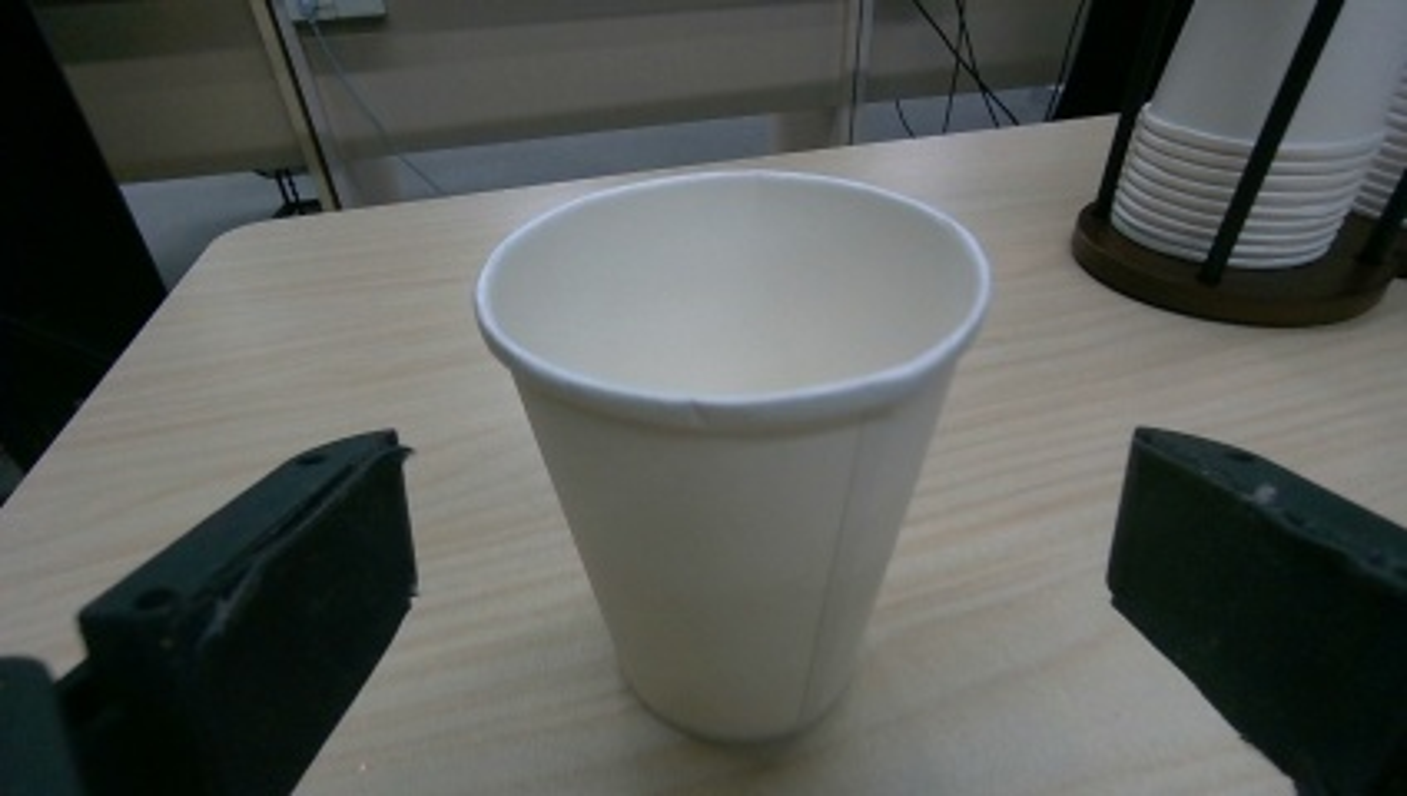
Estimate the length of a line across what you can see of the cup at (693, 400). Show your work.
True size ≈ 9.0 cm
Endpoints: (611, 630), (775, 174)
Size in the image = √((775 − 611)² + (630 − 174)²) = 485 px
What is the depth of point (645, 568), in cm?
10.7
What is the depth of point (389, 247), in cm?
34.2
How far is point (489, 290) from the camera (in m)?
0.10
